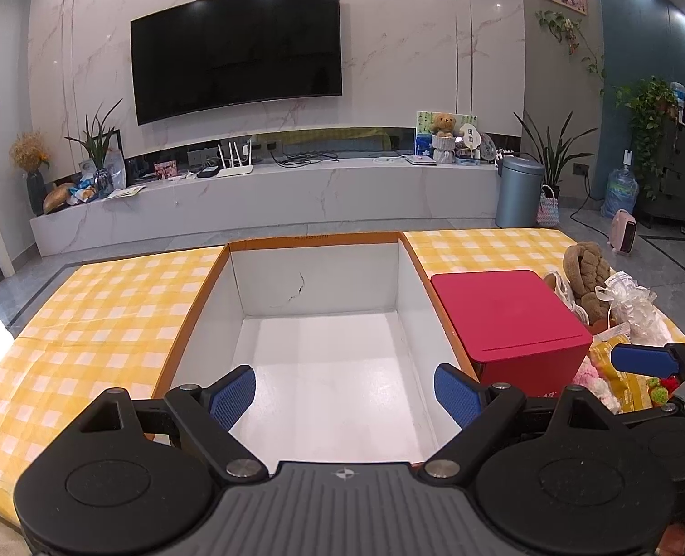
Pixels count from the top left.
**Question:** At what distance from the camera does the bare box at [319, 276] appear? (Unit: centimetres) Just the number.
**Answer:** 41.1

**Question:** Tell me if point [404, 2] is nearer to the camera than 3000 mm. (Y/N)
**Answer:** Y

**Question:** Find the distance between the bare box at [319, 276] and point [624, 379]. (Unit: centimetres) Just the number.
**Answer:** 36.0

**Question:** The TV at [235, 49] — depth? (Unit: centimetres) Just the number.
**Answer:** 141.1

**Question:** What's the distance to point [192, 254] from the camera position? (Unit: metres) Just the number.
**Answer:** 0.623

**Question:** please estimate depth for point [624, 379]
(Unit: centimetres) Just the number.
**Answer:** 23.1

